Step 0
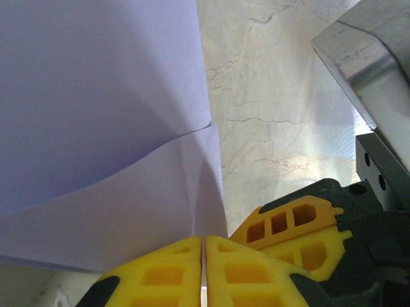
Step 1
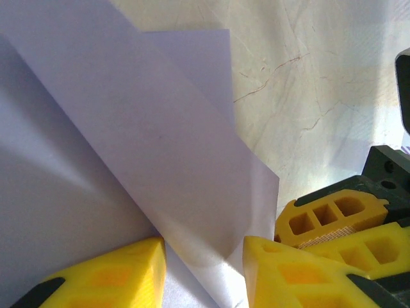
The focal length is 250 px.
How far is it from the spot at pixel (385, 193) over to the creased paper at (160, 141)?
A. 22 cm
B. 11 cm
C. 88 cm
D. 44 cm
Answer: B
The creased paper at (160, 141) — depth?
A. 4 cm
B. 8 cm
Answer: B
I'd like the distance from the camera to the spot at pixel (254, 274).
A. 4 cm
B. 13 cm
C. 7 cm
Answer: C
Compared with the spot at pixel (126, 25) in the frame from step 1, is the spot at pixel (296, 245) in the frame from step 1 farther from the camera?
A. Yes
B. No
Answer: A
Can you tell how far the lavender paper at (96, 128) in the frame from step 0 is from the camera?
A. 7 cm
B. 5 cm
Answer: A
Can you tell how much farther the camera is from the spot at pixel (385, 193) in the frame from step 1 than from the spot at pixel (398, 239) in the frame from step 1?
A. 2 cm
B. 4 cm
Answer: A
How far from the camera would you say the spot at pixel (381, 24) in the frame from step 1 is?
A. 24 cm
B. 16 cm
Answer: A
